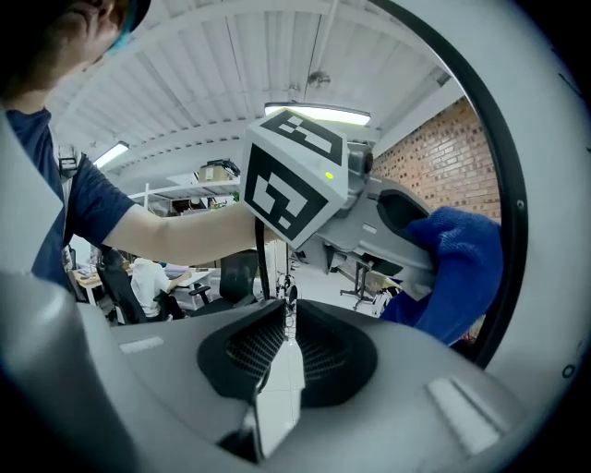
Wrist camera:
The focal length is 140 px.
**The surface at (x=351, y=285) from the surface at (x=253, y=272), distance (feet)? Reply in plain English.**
It's about 6.8 feet.

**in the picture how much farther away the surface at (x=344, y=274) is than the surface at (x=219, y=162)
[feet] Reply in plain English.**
by 5.0 feet

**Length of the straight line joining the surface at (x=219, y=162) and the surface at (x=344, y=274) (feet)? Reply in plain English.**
Somewhere around 11.0 feet.

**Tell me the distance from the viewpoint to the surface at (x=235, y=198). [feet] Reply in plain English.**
That's 5.6 feet.

